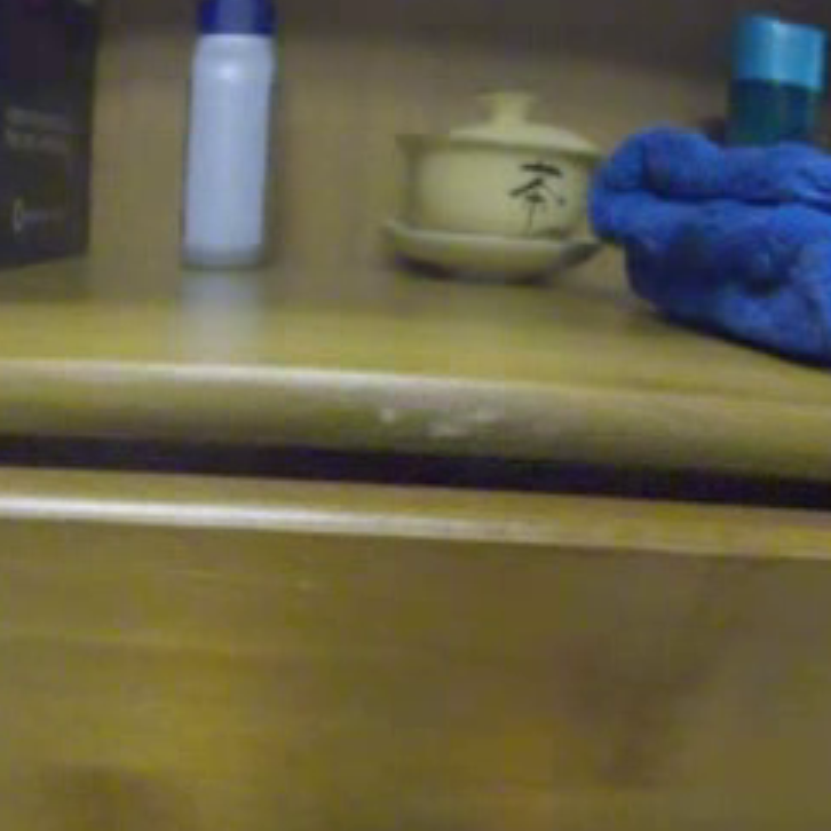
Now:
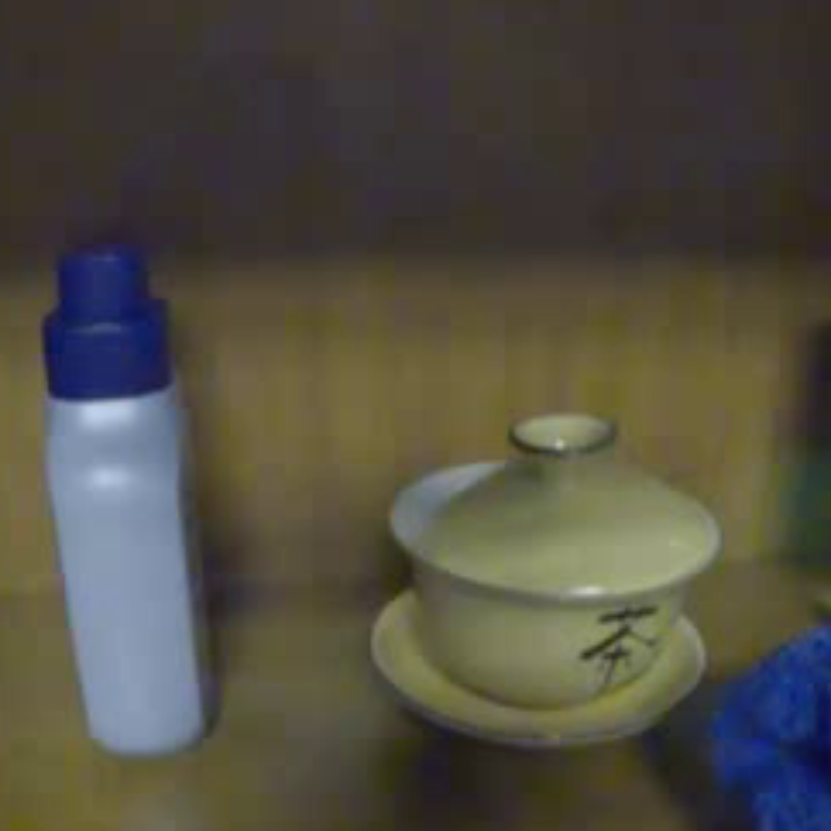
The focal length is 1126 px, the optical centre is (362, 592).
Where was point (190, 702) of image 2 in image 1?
[256, 232]
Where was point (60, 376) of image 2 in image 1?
[206, 22]
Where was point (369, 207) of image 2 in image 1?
[403, 12]
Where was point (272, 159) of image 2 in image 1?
out of view
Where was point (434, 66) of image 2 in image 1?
out of view
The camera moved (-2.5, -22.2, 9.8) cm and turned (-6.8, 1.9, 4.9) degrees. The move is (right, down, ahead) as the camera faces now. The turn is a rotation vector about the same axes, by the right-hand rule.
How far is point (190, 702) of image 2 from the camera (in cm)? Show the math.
Match in image 1: (256, 232)
Lens distortion: too large to triangulate
Estimated depth ≈ 26.6 cm
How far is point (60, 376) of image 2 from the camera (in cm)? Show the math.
Match in image 1: (206, 22)
Lens distortion: too large to triangulate
Estimated depth ≈ 22.8 cm
